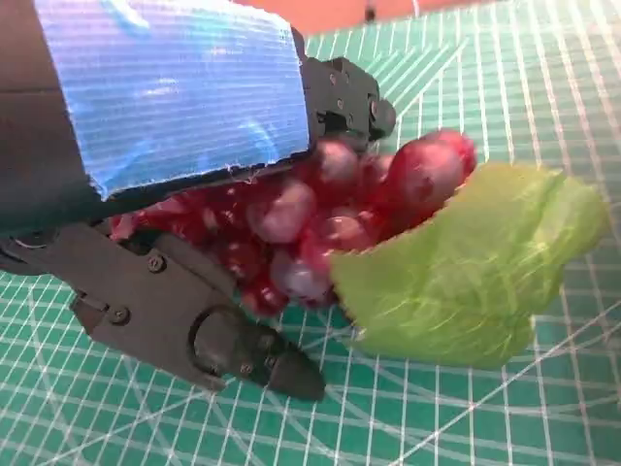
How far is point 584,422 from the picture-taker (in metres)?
0.103

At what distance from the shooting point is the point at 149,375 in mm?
154

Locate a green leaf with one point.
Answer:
[456,273]

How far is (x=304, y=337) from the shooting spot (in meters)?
0.142

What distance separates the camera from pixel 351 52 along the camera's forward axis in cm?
25.3

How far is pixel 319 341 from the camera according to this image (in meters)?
0.139

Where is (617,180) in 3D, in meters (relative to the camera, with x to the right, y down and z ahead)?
(0.117, -0.021, 0.143)

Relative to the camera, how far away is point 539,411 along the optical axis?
4.24 inches

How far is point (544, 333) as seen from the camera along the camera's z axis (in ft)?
0.389

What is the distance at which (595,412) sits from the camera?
104mm
